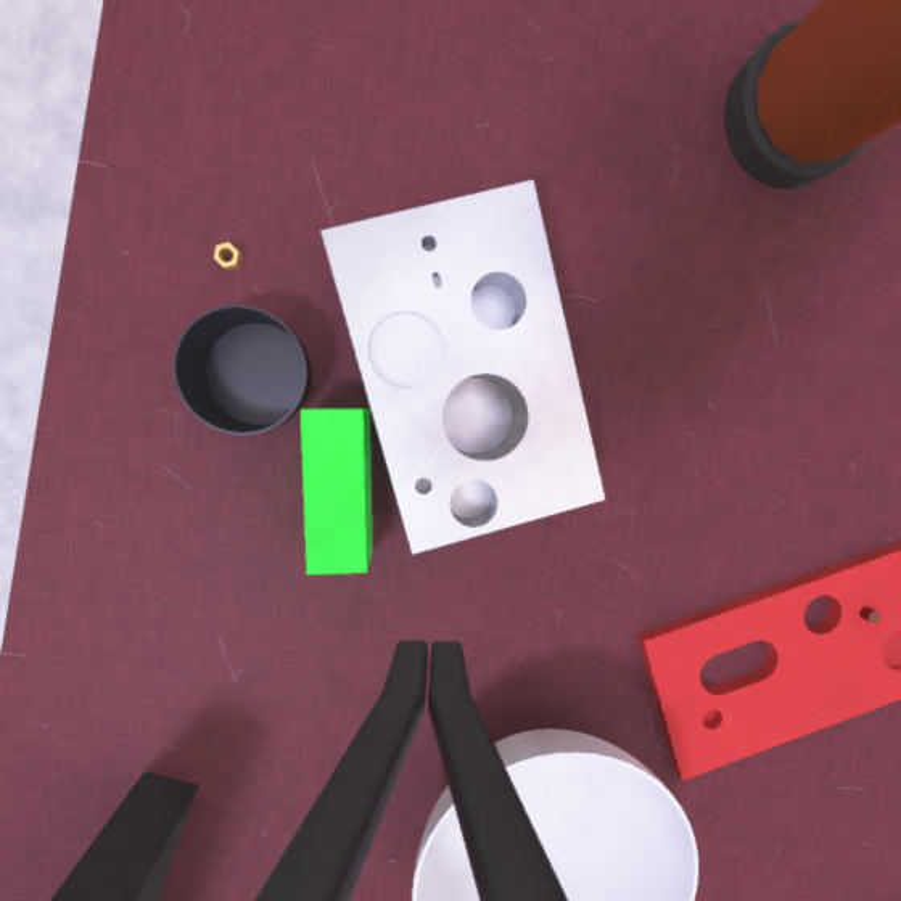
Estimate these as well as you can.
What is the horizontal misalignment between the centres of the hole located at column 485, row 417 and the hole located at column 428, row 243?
roughly 96 mm

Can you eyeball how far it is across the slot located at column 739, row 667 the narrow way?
roughly 31 mm

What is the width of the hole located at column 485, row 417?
roughly 48 mm

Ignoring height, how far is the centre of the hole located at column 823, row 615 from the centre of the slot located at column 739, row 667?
roughly 71 mm

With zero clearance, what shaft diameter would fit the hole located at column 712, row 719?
roughly 15 mm

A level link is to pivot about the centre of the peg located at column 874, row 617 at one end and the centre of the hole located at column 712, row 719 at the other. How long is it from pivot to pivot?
roughly 134 mm

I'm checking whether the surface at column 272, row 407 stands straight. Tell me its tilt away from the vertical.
roughly 90 degrees

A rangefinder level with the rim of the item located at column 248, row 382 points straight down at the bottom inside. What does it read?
roughly 29 mm

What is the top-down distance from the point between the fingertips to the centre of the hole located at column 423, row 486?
roughly 28 mm

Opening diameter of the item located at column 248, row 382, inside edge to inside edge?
roughly 67 mm

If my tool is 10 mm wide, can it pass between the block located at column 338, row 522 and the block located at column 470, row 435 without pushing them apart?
no

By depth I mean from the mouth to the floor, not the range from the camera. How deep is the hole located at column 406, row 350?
roughly 4 mm

